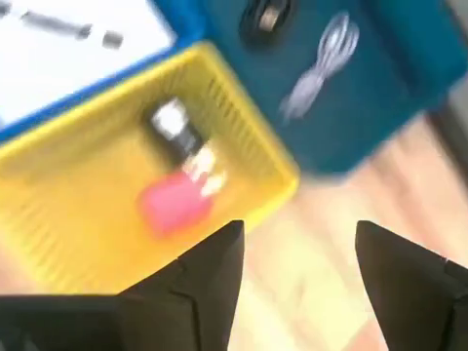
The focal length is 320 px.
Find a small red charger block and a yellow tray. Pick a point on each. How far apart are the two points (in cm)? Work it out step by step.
Small red charger block: at (175, 206), depth: about 21.2 cm
Yellow tray: at (57, 184), depth: about 21.6 cm
Gap in the image plane: about 8.5 cm
Depth gap = 21.6 - 21.2 = 0.4 cm
Distance = sqrt(gap in the image plane^2 + depth gap^2) = sqrt(8.5^2 + 0.4^2) = 8.5 cm
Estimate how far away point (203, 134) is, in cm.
22.4
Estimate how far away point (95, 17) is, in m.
0.20
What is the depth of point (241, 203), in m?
0.23
